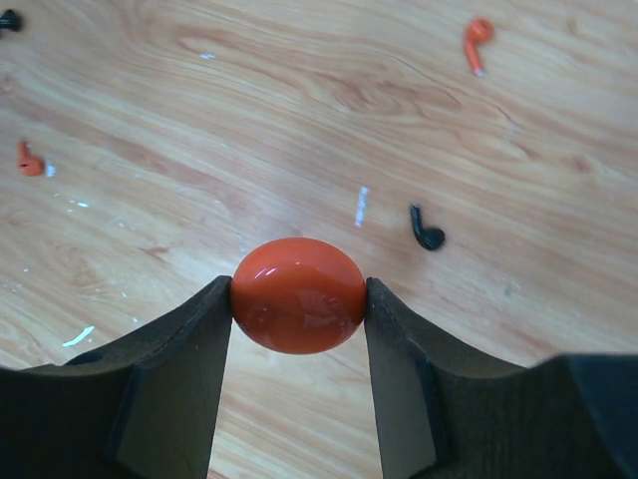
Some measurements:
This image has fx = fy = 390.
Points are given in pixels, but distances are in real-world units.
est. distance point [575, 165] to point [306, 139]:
17 centimeters
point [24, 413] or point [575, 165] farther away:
Point [575, 165]
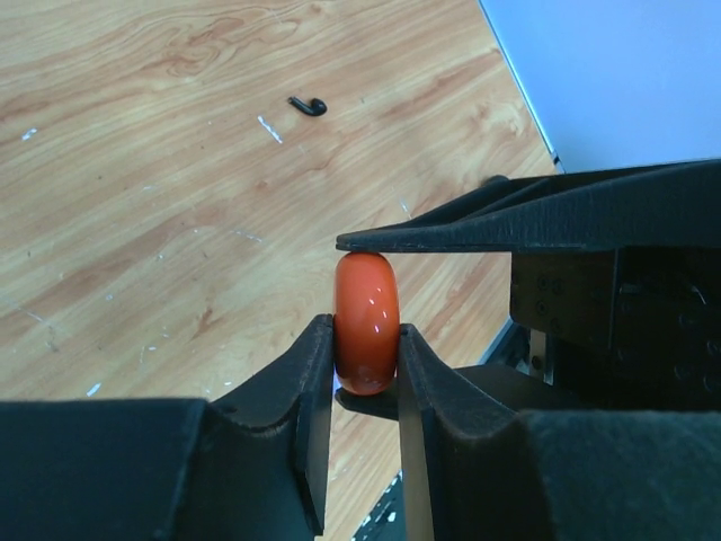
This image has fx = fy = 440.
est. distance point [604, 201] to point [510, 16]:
63 centimeters
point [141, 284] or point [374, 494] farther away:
Point [374, 494]
